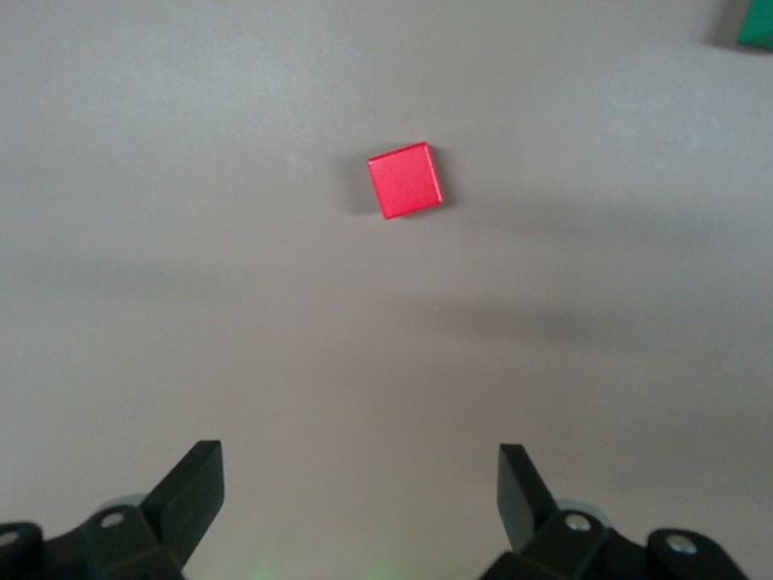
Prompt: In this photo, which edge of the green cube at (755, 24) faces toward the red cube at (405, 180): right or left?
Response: left

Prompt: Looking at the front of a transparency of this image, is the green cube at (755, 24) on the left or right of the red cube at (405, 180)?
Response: right

